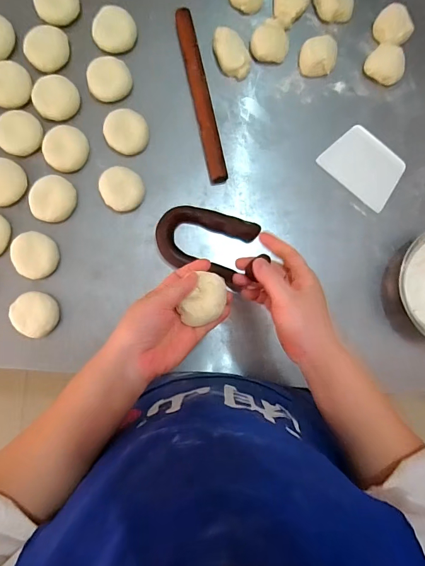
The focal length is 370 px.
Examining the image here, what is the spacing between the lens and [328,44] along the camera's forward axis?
0.584 meters

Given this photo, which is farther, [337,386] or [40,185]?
[40,185]

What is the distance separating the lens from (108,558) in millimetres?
170

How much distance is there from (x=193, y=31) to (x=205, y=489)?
0.648 meters

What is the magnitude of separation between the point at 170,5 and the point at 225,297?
500 millimetres

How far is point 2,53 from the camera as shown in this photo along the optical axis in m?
0.576

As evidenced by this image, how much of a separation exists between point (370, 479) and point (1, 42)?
76.0 cm

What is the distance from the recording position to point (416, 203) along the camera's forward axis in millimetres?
602

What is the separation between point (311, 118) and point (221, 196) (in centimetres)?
20.3

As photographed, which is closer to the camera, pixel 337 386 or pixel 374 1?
pixel 337 386

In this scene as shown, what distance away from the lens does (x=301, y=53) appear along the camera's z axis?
60.7 cm

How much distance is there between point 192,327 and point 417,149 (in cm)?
49.3

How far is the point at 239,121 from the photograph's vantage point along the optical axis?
1.963 ft

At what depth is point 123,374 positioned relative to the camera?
1.183ft

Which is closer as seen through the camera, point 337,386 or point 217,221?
point 337,386

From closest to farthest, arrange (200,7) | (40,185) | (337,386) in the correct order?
(337,386)
(40,185)
(200,7)

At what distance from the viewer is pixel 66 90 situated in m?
0.570

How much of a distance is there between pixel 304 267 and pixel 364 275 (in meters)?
0.242

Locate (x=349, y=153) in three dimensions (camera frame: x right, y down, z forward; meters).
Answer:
(0.223, -0.212, 0.607)

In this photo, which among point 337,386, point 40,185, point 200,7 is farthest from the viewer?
point 200,7

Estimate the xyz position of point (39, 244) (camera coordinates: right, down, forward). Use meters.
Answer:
(-0.257, -0.058, 0.551)

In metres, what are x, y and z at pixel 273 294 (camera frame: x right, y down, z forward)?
(0.063, 0.011, 0.382)

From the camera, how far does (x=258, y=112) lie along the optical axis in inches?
23.85
